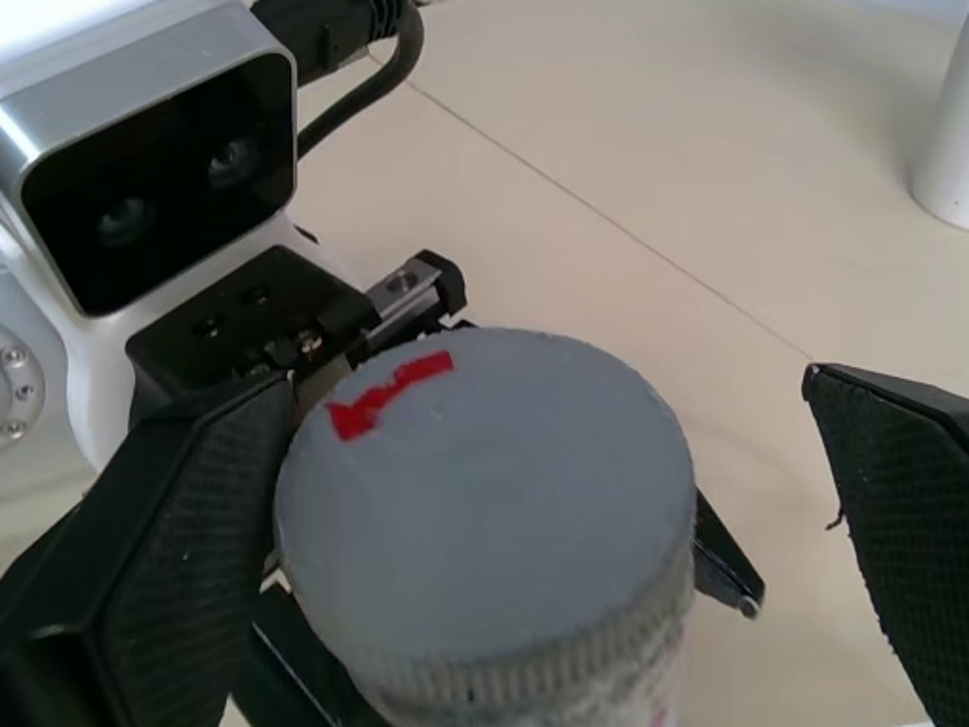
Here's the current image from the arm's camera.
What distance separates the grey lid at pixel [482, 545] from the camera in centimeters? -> About 7.6 cm.
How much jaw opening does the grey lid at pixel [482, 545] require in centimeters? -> About 4.6 cm.
